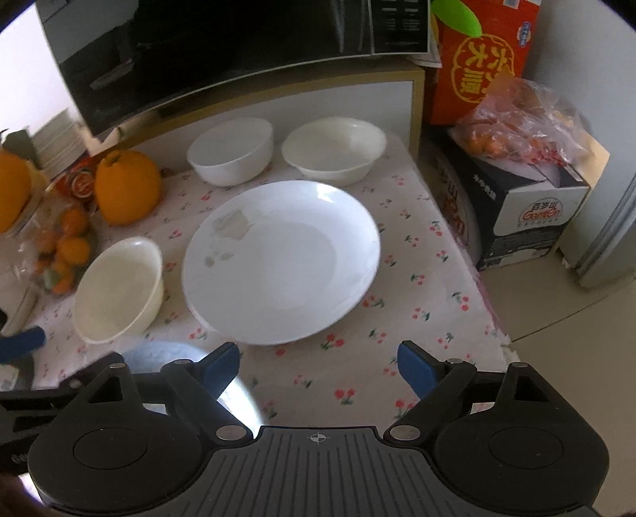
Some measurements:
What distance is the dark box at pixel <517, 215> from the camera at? 46.1 cm
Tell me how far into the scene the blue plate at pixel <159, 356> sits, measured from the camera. 21.0 cm
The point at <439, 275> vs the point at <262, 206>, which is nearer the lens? the point at <439, 275>
